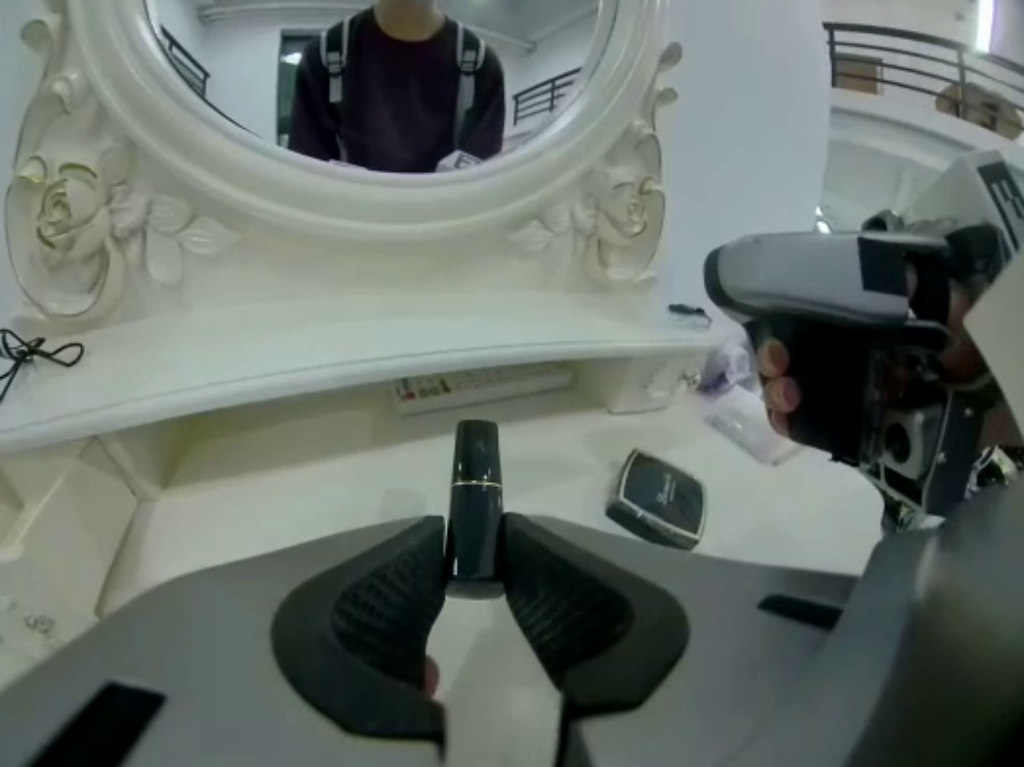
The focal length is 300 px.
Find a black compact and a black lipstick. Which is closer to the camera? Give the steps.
Black compact: at (656, 497), depth ≈ 17.3 cm
Black lipstick: at (475, 493), depth ≈ 10.8 cm
Comparison: 10.8 < 17.3
Closer: black lipstick
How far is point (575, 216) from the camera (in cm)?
27.8
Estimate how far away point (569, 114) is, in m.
0.227
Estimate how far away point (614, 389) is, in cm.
27.4
